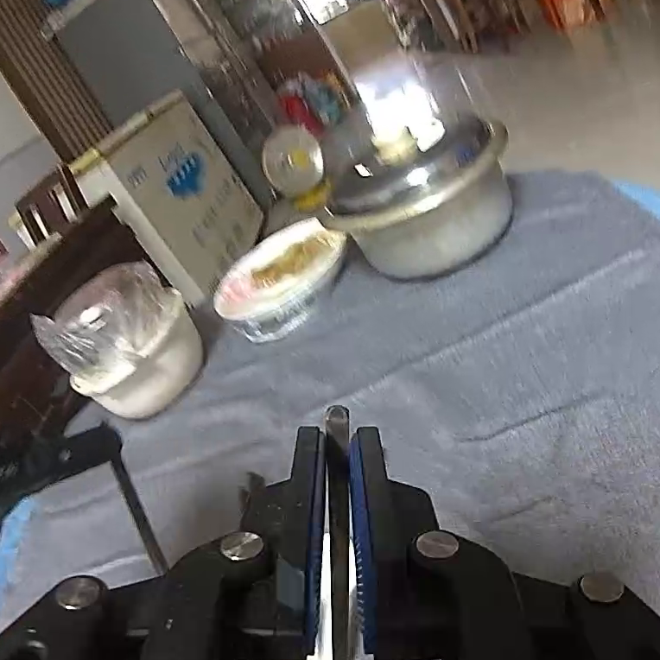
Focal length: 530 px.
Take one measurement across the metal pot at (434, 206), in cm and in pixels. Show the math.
Physical size ≈ 14.1 cm
Opposite edges: (401, 141), (445, 272)
Size in pixels = √((445 − 401)² + (272 − 141)²) = 138 px
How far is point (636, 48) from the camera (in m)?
2.419
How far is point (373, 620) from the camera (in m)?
0.067
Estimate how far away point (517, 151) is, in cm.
213.4
